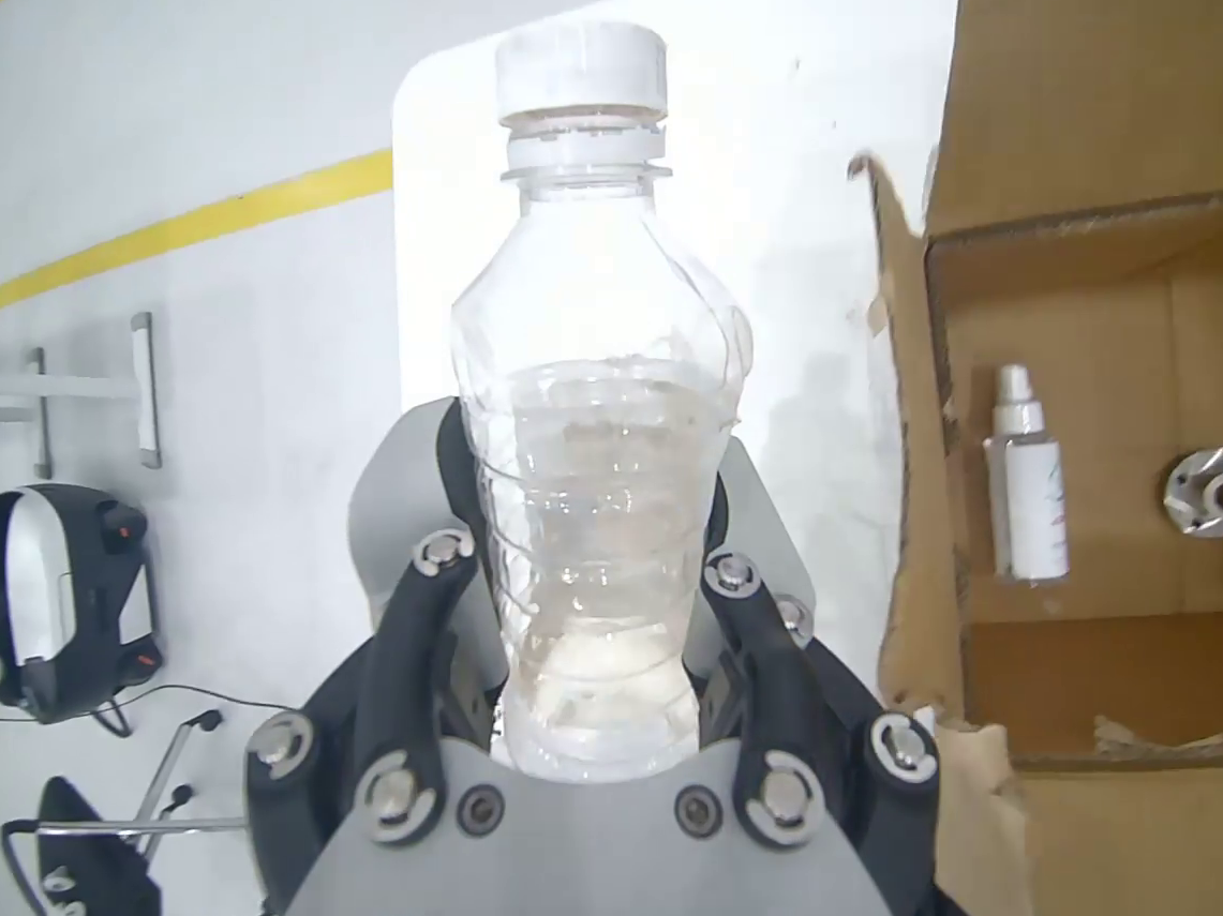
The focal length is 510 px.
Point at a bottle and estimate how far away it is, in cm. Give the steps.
Pixel: (1025, 454)
Edge pixels: (1014, 364), (1035, 583)
Span in pixels = √((1035 − 1014)² + (583 − 364)²) = 220 px
Physical span ≈ 13.8 cm
Distance from the camera = focal length × physical span / span in pixels = 510 × 13.8 / 220 = 32.0 cm
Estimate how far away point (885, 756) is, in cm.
6.9
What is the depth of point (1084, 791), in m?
0.196
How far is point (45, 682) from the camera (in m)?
1.277
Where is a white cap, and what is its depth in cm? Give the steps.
Pixel: (553, 65)
Edge pixels: (498, 75), (665, 66)
Span in pixels = √((665 − 498)² + (75 − 66)²) = 167 px
Physical span ≈ 2.9 cm
Distance from the camera = focal length × physical span / span in pixels = 510 × 2.9 / 167 = 8.9 cm
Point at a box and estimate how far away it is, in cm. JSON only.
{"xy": [1044, 269], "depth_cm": 25.5}
